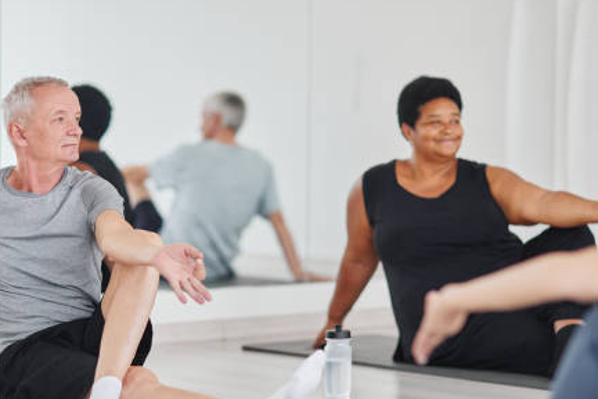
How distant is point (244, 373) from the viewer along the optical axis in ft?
14.0

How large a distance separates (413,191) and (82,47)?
153 cm

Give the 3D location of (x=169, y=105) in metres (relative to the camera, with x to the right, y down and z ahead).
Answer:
(-0.54, -0.39, 5.31)

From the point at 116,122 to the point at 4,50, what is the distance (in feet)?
2.14

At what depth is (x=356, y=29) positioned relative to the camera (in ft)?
19.5

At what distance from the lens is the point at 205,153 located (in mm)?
5451

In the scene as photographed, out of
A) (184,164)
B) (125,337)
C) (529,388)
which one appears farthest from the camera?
(184,164)

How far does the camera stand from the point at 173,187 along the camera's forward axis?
539 centimetres

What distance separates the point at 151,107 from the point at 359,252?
129 cm

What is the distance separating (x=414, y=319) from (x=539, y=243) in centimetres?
47

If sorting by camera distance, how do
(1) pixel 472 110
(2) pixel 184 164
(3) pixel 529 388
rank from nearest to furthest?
(3) pixel 529 388, (2) pixel 184 164, (1) pixel 472 110

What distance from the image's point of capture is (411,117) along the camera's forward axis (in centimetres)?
422

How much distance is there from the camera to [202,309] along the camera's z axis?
531 cm

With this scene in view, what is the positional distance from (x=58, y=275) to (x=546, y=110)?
12.2 feet

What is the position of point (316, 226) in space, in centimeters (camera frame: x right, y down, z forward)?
(8, 12, 583)

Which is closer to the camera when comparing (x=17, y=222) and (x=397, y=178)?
(x=17, y=222)

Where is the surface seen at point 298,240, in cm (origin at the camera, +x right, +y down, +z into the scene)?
(0, 18, 576)

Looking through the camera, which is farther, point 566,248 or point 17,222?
point 566,248

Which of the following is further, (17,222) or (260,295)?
(260,295)

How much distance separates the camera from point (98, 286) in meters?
3.22

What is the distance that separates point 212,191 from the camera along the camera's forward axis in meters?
5.50

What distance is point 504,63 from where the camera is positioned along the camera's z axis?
22.1 feet

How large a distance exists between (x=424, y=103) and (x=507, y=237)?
1.71ft
